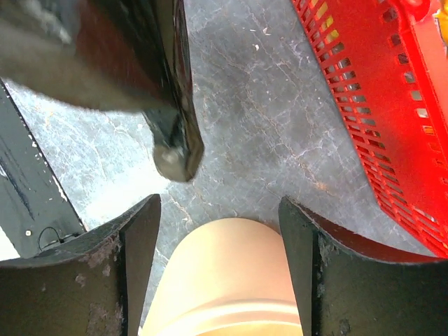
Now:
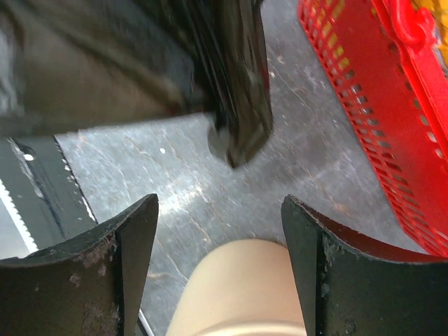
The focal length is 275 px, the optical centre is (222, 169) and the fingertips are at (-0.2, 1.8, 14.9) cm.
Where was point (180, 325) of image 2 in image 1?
[162, 305]
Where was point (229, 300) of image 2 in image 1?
[215, 280]
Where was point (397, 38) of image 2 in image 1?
[399, 3]
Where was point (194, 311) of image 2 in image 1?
[178, 291]
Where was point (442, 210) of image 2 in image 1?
[423, 187]
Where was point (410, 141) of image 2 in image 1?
[397, 117]
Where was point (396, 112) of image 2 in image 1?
[385, 88]
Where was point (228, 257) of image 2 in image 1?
[210, 237]
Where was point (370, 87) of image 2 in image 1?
[360, 61]
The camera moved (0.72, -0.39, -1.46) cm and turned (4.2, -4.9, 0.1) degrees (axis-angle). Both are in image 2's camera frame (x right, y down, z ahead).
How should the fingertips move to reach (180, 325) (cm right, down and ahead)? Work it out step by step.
Same point in image 1: (162, 305)
Lens distortion: small
With the camera's turn undone = (162, 305) rotated by (-4.2, 4.9, -0.1) degrees = (185, 329)
Parallax in x = 185 - 180 = 5 px, too small to triangulate
Depth ≈ 26.9 cm
Right of the camera ≈ -4.2 cm
Down from the camera ≈ 15.4 cm
Offset = (right, down, depth) - fingertips = (-4.2, 15.4, 26.9) - (-0.2, 1.8, 14.9) = (-4.0, 13.6, 12.0) cm
Between the fingers? no
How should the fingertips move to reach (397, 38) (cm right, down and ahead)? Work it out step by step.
Same point in image 1: (399, 3)
Lens distortion: small
With the camera's turn undone = (399, 3) rotated by (-4.2, 4.9, -0.1) degrees = (426, 20)
Parallax in x = 426 - 397 = 29 px
Pixels from centre = 426 - 222 = 204 px
Depth = (focal length × move right - pixels from centre × move ahead) / parallax = (275 × 0.72 - 204 × (-1.46)) / 29 = (198 - (-297.84)) / 29 = 495.84 / 29 = 17.1 cm
Right of the camera = (x - centre x) × depth / focal length = (397 - 222) × 17.1 / 275 = 10.9 cm
Down from the camera = (y - centre y) × depth / focal length = (38 - 169) × 17.1 / 275 = -8.1 cm
Offset = (right, down, depth) - fingertips = (10.9, -8.1, 17.1) - (-0.2, 1.8, 14.9) = (11.1, -9.9, 2.2) cm
Between the fingers? no
